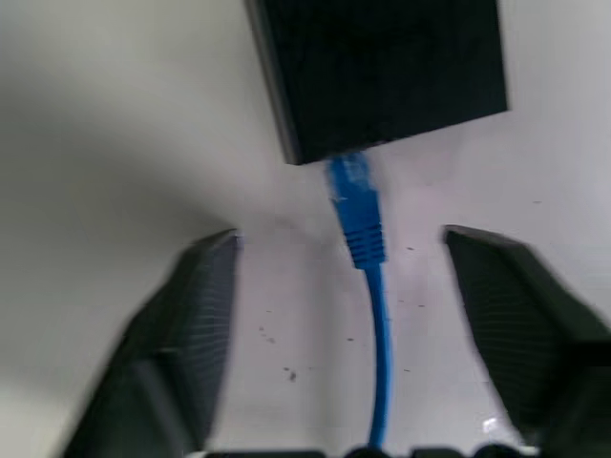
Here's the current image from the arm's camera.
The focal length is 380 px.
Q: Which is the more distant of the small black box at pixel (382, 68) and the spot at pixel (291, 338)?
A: the spot at pixel (291, 338)
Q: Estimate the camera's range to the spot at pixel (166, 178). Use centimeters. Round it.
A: roughly 10 centimeters
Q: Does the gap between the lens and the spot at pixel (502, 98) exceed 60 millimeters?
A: yes
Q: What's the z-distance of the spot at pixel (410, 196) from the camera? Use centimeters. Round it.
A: roughly 11 centimeters
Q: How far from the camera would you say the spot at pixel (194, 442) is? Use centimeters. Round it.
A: roughly 7 centimeters
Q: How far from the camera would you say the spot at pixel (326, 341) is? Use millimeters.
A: roughly 115 millimeters
